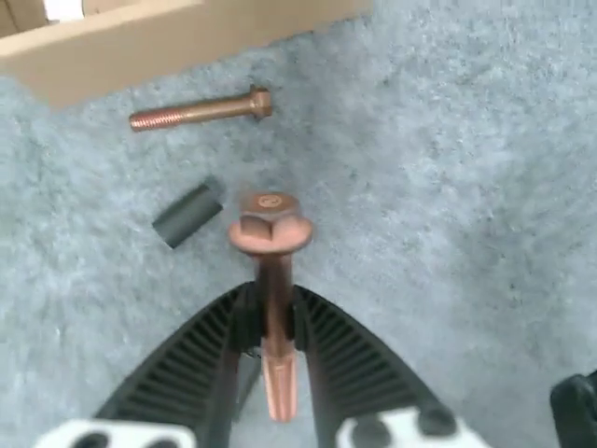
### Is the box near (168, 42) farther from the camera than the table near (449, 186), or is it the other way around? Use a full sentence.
In this photo, of the box near (168, 42) and the table near (449, 186), the more distant one is the table.

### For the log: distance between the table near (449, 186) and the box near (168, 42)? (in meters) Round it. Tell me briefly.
Straight-line distance, the table near (449, 186) to the box near (168, 42): 0.18m.

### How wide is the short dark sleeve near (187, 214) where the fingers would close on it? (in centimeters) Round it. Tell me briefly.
The width of the short dark sleeve near (187, 214) is 2cm.

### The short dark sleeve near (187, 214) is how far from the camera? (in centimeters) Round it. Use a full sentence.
In this image, the depth of the short dark sleeve near (187, 214) is roughly 22cm.

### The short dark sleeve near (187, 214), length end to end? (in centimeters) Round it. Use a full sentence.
Measured along its longest side, the short dark sleeve near (187, 214) is about 4cm.

